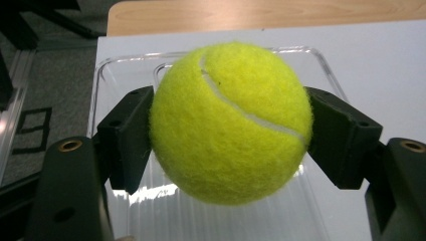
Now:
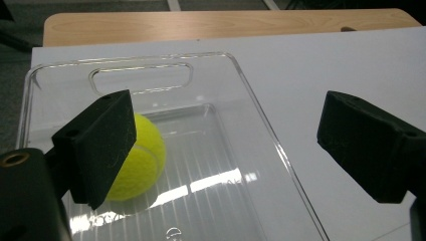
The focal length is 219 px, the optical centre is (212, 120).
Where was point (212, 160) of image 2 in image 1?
hidden
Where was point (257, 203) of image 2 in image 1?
[331, 229]
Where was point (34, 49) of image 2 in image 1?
[99, 39]
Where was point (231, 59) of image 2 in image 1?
[316, 56]
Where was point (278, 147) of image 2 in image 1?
hidden
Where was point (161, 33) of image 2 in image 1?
[221, 21]
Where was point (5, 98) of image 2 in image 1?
[72, 81]
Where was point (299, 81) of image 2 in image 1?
[386, 82]
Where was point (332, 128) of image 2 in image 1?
on the gripper
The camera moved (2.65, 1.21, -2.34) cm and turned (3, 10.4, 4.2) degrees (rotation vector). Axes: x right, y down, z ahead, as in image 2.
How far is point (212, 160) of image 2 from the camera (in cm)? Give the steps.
Same point in image 1: hidden, so can't triangulate
Depth by eye: about 22.1 cm
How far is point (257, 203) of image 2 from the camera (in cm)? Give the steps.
Same point in image 1: (331, 229)
Lens distortion: small
With the camera's turn undone = (331, 229) rotated by (-3, -10.4, -4.2) degrees = (293, 227)
Parallax in x = 293 - 257 = 36 px
Pixels from centre = 293 - 212 = 81 px
Depth = (focal length * move right - pixels from centre * move ahead) / parallax = (219 * 2.65 - 81 * (-2.34)) / 36 = (580.35 - (-189.54)) / 36 = 769.89 / 36 = 21.4 cm
